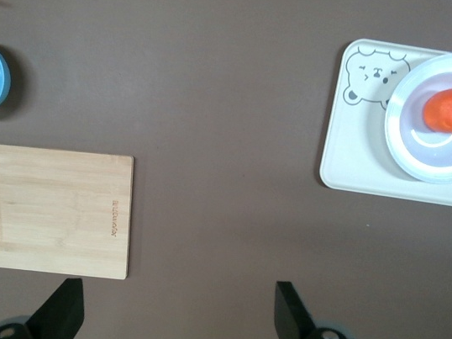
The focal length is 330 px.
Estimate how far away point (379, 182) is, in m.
0.602
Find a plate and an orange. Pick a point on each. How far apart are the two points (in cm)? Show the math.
Plate: at (403, 152), depth ≈ 59.3 cm
Orange: at (446, 109), depth ≈ 52.7 cm
Difference across the image ≈ 7.1 cm
Depth difference = 59.3 - 52.7 = 6.6 cm
Straight-line distance = sqrt(difference across the image^2 + depth difference^2) = sqrt(7.1^2 + 6.6^2) = 9.7 cm
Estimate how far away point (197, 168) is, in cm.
60.6
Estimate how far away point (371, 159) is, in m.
0.597
